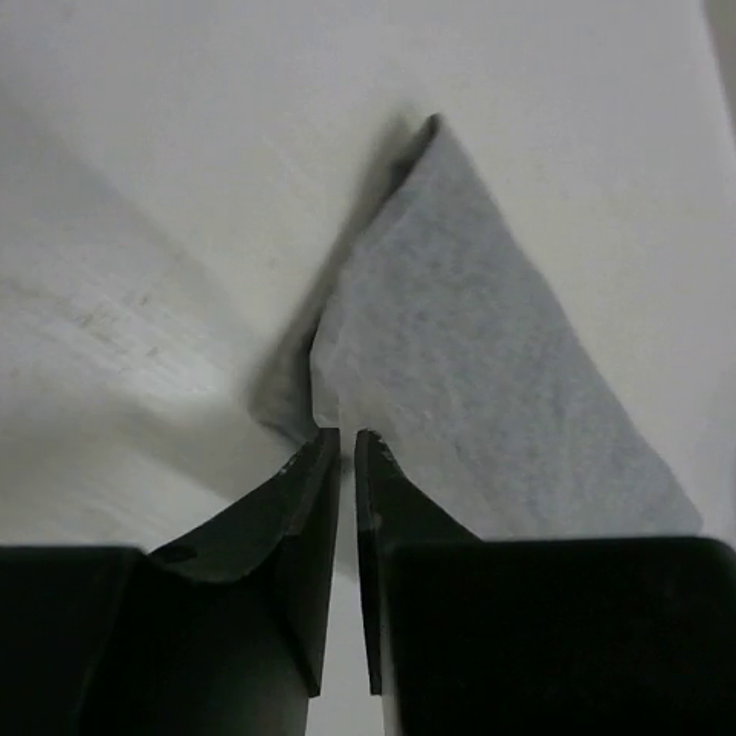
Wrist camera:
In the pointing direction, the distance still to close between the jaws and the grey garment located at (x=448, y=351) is 9 cm.
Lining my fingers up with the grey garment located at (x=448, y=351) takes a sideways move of 4 cm right.
